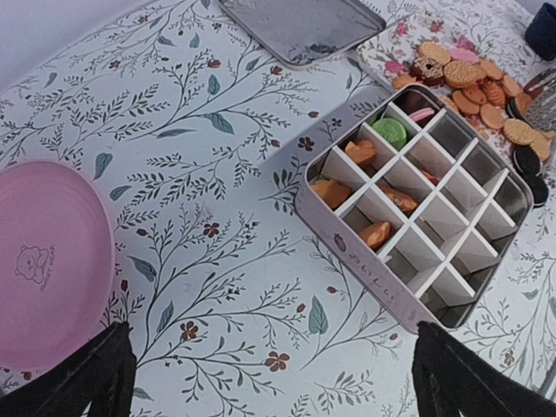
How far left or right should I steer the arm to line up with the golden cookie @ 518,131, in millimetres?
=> About 321 millimetres right, I think.
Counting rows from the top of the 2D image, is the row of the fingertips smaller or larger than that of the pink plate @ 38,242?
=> The row number is larger for the fingertips.
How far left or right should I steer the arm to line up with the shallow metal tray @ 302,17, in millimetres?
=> About 40 millimetres right, I think.
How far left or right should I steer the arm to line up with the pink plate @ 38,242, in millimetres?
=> About 224 millimetres left, I think.
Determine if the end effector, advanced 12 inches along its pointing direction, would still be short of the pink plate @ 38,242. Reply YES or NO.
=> NO
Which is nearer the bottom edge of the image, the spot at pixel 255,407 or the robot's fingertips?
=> The spot at pixel 255,407 is closer to the bottom edge than the robot's fingertips.
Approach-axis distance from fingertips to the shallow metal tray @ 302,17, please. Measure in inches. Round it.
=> About 17 inches.
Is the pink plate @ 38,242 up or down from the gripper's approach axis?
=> The gripper should go down.
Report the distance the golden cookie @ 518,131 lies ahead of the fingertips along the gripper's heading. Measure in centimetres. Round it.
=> 28 centimetres more.
